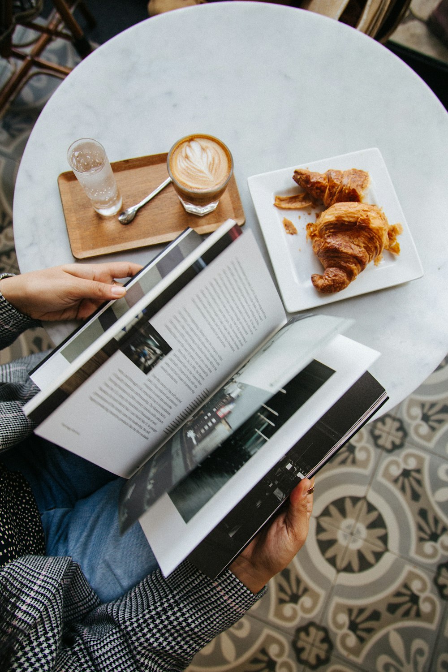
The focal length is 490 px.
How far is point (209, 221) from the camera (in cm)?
64.4
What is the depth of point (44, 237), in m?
0.639
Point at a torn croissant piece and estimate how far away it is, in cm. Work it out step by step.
Location: (349, 243)
Edge pixels: (311, 279), (382, 211)
Size in the image = √((382 - 311)² + (279 - 211)²) = 98 px
Physical size ≈ 12.1 cm
Depth = focal length × physical size / size in the image = 490 × 12.1 / 98 = 60.5 cm
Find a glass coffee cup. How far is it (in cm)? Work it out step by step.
Location: (200, 171)
Edge pixels: (199, 133), (201, 216)
Size in the image = √((201 - 199)² + (216 - 133)²) = 83 px
Physical size ≈ 10.1 cm
Depth = focal length × physical size / size in the image = 490 × 10.1 / 83 = 59.6 cm
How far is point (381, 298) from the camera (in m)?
0.633
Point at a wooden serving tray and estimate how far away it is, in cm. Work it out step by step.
Location: (146, 218)
Edge pixels: (64, 216), (240, 202)
Size in the image = √((240 - 64)² + (216 - 202)²) = 177 px
Physical size ≈ 23.2 cm
Depth = focal length × physical size / size in the image = 490 × 23.2 / 177 = 64.2 cm
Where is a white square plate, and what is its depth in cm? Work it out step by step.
Location: (301, 250)
Edge pixels: (258, 217), (416, 251)
Size in the image = √((416 - 258)² + (251 - 217)²) = 162 px
Physical size ≈ 21.0 cm
Depth = focal length × physical size / size in the image = 490 × 21.0 / 162 = 63.5 cm
